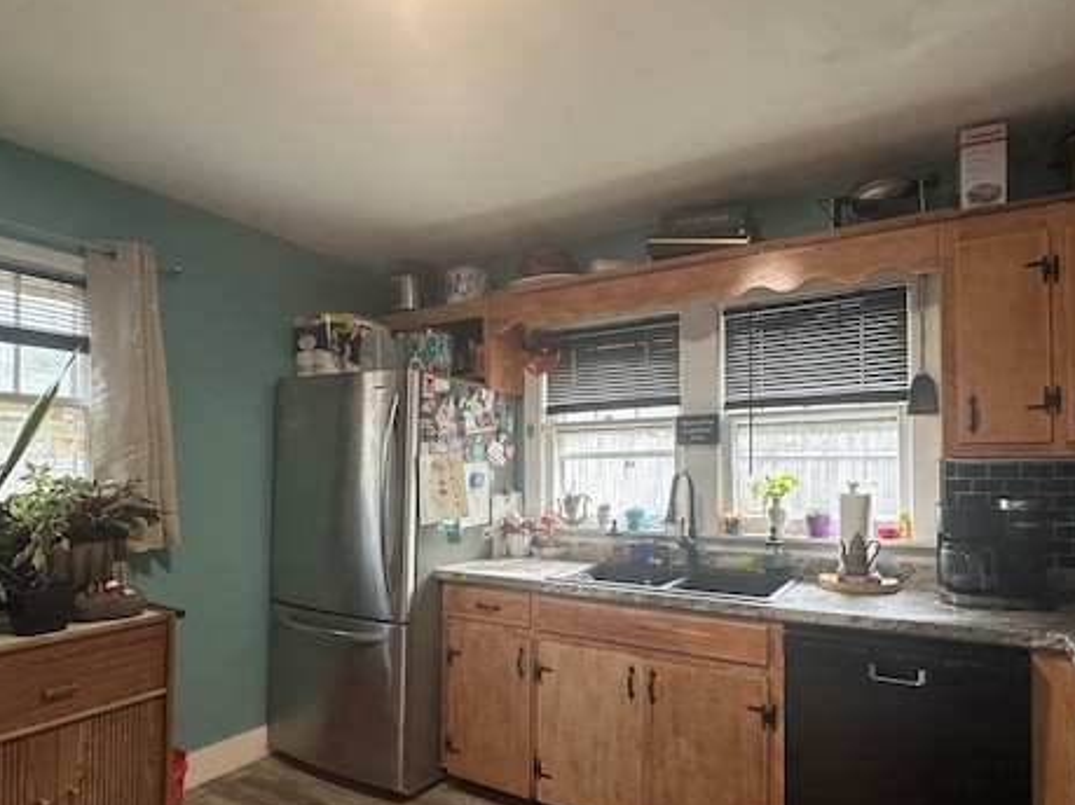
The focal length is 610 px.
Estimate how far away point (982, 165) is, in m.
1.94
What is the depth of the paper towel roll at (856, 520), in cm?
227.7
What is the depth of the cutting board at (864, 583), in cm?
215.4
